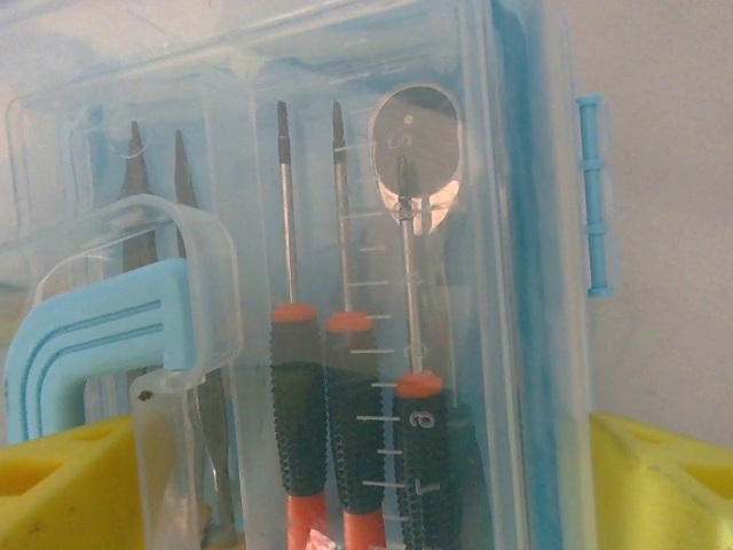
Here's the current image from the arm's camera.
What's the range from the camera to the spot at (537, 501), in mm? -> The distance from the camera to the spot at (537, 501) is 100 mm.
What's the range from the camera to the spot at (96, 438), in mm? -> The distance from the camera to the spot at (96, 438) is 79 mm.
What's the range from the camera to the spot at (717, 314), in mm? -> The distance from the camera to the spot at (717, 314) is 156 mm.
What's the range from the camera to the spot at (716, 248), in mm? -> The distance from the camera to the spot at (716, 248) is 154 mm.
What's the range from the camera to the spot at (180, 351), in mm? -> The distance from the camera to the spot at (180, 351) is 85 mm.
What's the range from the camera to the spot at (657, 485), in mm? -> The distance from the camera to the spot at (657, 485) is 68 mm.
